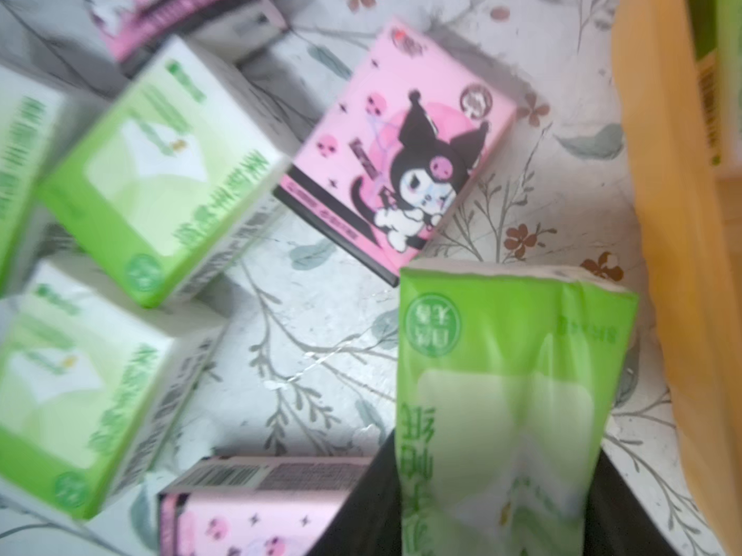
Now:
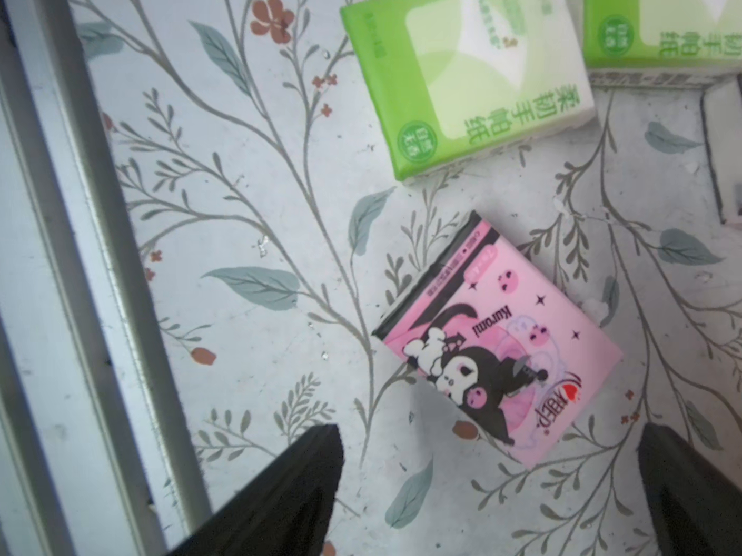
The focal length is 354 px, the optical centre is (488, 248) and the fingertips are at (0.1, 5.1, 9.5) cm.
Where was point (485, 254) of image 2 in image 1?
[181, 526]
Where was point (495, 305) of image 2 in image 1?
[222, 555]
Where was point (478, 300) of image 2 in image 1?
out of view
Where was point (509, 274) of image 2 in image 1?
[215, 523]
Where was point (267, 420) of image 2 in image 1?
out of view
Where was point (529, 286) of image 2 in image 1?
[239, 518]
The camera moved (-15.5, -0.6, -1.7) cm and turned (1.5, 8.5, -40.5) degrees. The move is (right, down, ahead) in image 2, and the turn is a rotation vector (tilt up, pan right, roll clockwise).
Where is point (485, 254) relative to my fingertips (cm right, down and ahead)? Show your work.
In image 1: (181, 526)
Lens distortion: small
Corrected for the turn = (181, 526) rotated by (-1.5, -8.5, 40.5) degrees = (-73, 252)
Parallax in x = -73 - 485 = -558 px
Pixels from centre = -73 - 488 = -561 px
Depth = (focal length * move right - pixels from centre * move ahead) / parallax = (354 * (-15.5) - (-561) * (-1.7)) / (-558) = (-5487 - 953.7) / (-558) = -6440.7 / (-558) = 11.5 cm
Right of the camera = (x - centre x) * depth / focal length = (485 - 488) * 11.5 / 354 = -0.1 cm
Down from the camera = (y - centre y) * depth / focal length = (254 - 248) * 11.5 / 354 = 0.2 cm
From the fingertips = (right, down, depth) - fingertips = (-0.1, 0.2, 11.5) - (0.1, 5.1, 9.5) = (-0.2, -4.9, 2.0) cm
If I closed now, would that point be between the fingertips? no
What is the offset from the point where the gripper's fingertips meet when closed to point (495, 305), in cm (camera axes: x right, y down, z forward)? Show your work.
In image 1: (222, 555)
Lens distortion: small
Corrected for the turn = (222, 555) rotated by (-1.5, -8.5, 40.5) degrees = (-53, 310)
Parallax in x = -53 - 495 = -548 px
Pixels from centre = -53 - 488 = -541 px
Depth = (focal length * move right - pixels from centre * move ahead) / parallax = (354 * (-15.5) - (-541) * (-1.7)) / (-548) = (-5487 - 919.7) / (-548) = -6406.7 / (-548) = 11.7 cm
Right of the camera = (x - centre x) * depth / focal length = (495 - 488) * 11.7 / 354 = 0.2 cm
Down from the camera = (y - centre y) * depth / focal length = (305 - 248) * 11.7 / 354 = 1.9 cm
From the fingertips = (right, down, depth) - fingertips = (0.2, 1.9, 11.7) - (0.1, 5.1, 9.5) = (0.1, -3.2, 2.2) cm
If I closed now, would that point be between the fingertips? no
